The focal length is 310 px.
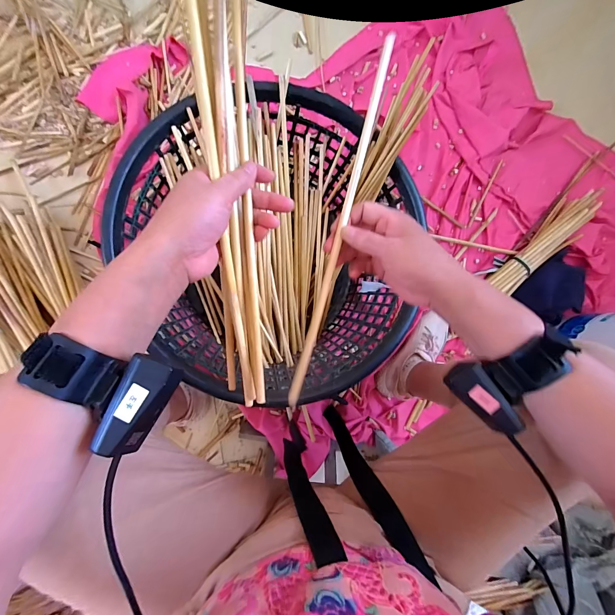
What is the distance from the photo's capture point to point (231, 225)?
0.292 metres

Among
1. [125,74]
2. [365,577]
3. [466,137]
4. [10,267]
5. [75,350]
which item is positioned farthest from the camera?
[466,137]

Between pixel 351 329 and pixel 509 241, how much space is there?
493 mm

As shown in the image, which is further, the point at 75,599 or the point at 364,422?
the point at 364,422

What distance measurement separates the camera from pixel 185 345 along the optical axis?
51.9 centimetres

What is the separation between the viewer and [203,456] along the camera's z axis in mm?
677

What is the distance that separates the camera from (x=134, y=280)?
8.67 inches

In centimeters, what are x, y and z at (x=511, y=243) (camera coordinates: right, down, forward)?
(51.1, -16.0, 78.8)

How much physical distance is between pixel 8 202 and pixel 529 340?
2.807 feet

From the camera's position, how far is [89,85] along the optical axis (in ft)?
2.151

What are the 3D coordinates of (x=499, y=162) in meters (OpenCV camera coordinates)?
(0.489, -0.370, 0.798)

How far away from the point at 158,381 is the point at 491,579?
900 mm

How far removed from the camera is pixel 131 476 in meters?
0.303

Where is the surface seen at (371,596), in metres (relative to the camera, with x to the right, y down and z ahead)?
(0.044, 0.198, 0.216)

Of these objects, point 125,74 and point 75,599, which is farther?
point 125,74

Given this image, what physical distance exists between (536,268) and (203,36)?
2.694ft

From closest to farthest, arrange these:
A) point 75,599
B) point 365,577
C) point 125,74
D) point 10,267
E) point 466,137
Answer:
point 365,577, point 75,599, point 10,267, point 125,74, point 466,137

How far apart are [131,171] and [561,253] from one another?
97.3 cm

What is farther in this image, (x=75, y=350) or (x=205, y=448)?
(x=205, y=448)

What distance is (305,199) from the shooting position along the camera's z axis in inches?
22.68

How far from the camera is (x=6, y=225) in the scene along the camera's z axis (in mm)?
589

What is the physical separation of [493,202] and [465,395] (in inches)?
27.53

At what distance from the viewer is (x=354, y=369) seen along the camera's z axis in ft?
1.693
